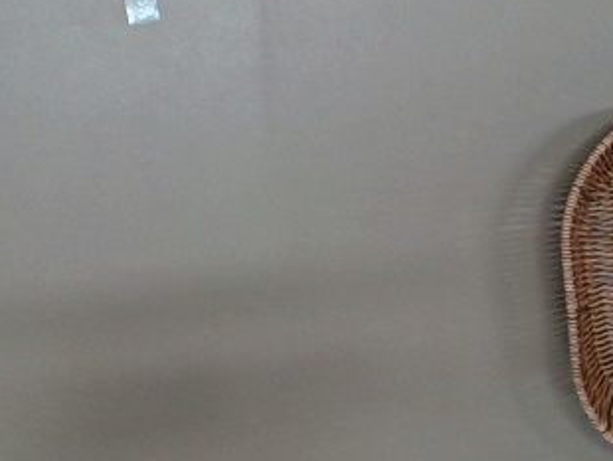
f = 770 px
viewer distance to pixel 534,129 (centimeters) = 62.6
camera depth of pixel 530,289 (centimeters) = 64.2
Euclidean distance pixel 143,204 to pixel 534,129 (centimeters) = 31.6
